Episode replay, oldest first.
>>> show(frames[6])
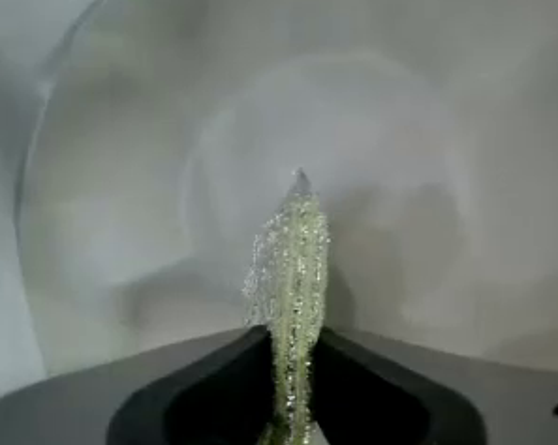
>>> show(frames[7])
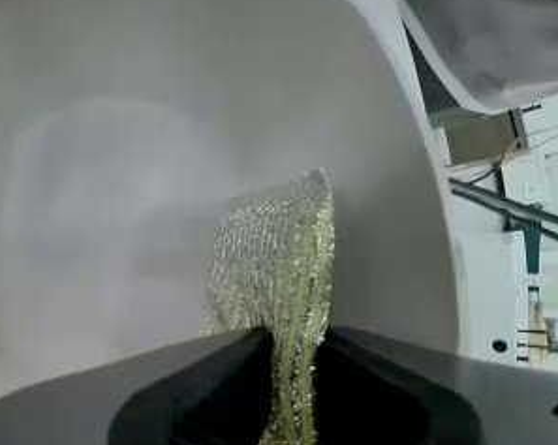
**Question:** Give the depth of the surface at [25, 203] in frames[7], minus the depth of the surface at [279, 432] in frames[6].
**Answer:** 62 mm

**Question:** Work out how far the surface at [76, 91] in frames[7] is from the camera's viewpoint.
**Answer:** 160 mm

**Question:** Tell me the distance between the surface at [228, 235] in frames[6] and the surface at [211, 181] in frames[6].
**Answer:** 42 mm

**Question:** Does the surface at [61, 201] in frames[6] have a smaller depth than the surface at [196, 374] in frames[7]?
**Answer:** No

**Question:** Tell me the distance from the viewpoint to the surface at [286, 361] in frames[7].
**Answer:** 94 mm

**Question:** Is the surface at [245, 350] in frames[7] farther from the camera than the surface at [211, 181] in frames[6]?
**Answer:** No

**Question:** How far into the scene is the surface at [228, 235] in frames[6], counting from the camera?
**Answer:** 204 mm

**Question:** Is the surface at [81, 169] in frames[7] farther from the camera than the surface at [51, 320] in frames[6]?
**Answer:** Yes

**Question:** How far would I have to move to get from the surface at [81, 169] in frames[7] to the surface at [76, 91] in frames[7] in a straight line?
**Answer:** 55 mm

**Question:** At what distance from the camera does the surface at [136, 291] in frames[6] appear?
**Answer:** 175 mm

